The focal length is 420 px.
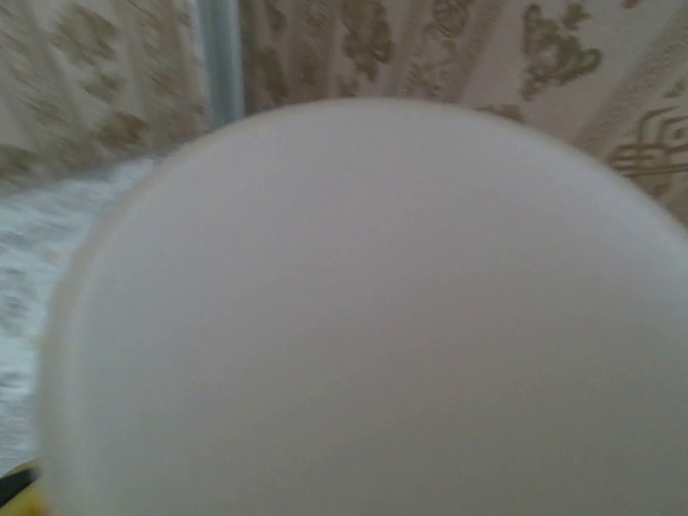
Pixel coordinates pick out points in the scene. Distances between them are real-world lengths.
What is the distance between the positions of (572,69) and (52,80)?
538mm

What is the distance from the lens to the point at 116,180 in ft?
1.841

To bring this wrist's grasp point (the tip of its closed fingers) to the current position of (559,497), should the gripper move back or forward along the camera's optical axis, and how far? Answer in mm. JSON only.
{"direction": "back", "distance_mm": 34}

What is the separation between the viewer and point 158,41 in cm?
51.1

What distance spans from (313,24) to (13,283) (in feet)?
1.406

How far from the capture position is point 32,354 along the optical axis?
43.1cm

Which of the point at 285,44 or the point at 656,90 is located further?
the point at 285,44

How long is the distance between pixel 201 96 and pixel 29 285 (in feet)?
1.098

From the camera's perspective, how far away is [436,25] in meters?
0.259

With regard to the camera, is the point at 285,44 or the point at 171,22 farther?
the point at 171,22

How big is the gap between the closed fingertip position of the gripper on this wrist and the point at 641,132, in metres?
0.189

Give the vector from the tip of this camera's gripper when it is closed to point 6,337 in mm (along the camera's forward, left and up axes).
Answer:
(342, 358, -48)

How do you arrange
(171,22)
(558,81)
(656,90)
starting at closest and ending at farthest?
1. (656,90)
2. (558,81)
3. (171,22)

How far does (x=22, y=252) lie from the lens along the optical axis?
48.6 cm

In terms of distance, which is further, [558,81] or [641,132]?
[558,81]

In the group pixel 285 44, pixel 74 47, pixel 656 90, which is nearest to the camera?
pixel 656 90

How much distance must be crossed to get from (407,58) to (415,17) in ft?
0.088

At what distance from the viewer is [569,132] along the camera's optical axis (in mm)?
218

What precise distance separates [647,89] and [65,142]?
62.2 cm

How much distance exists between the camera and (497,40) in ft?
0.756

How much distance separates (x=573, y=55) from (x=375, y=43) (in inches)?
6.13

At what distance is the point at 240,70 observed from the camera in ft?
1.818

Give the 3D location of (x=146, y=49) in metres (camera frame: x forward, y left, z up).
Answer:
(0.512, 0.247, 0.256)

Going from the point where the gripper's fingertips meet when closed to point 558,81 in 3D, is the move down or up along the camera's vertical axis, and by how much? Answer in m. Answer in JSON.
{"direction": "up", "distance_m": 0.125}

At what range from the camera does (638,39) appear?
0.177m

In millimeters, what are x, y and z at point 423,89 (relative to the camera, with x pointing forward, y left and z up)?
(292, -53, 117)

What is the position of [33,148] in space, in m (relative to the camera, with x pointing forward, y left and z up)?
(0.526, 0.398, 0.138)
